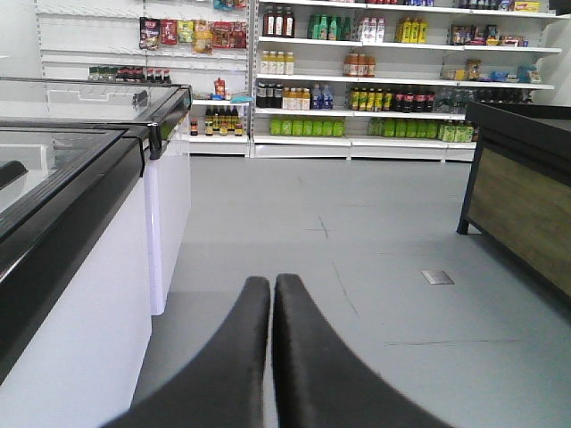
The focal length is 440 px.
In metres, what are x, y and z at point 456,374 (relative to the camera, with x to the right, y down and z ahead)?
(0.600, 0.598, 1.462)

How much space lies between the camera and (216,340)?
0.269 feet

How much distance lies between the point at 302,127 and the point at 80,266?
3.570 metres

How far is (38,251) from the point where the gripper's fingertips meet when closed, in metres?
0.379

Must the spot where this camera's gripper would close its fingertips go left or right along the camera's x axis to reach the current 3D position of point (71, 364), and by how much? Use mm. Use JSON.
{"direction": "left", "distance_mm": 254}

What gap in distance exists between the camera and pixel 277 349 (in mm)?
105

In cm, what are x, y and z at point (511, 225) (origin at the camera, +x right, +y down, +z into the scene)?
(112.0, 14.7, 209.2)

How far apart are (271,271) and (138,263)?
116.5 centimetres

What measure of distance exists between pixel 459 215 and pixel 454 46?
1.859m

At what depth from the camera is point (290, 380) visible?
0.082 meters

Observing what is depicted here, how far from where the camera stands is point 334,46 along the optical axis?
399.9 cm

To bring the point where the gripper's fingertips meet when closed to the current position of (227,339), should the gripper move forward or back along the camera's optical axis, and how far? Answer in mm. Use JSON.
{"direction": "back", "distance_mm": 36}

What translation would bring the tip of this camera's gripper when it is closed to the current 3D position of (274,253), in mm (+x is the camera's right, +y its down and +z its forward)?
(-1, 269, 2082)

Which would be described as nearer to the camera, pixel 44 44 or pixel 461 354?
pixel 461 354

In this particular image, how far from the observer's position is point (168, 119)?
112.3cm

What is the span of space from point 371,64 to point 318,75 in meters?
0.485

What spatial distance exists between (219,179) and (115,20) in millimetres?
1757

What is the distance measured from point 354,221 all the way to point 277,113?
157.9 cm

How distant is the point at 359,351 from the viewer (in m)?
1.544

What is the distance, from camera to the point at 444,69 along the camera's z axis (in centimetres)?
414.9

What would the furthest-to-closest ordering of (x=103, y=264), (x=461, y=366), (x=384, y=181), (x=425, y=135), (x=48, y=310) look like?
(x=425, y=135)
(x=384, y=181)
(x=461, y=366)
(x=103, y=264)
(x=48, y=310)

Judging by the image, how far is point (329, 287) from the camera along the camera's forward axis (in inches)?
75.97

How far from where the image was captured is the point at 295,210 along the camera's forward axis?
2756 millimetres

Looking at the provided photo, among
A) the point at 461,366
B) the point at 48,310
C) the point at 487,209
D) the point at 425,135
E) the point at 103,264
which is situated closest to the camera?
the point at 48,310

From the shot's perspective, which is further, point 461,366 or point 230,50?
point 230,50

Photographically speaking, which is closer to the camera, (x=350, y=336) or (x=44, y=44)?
(x=350, y=336)

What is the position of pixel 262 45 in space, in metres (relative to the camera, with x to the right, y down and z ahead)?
(-0.105, -1.331, 3.954)
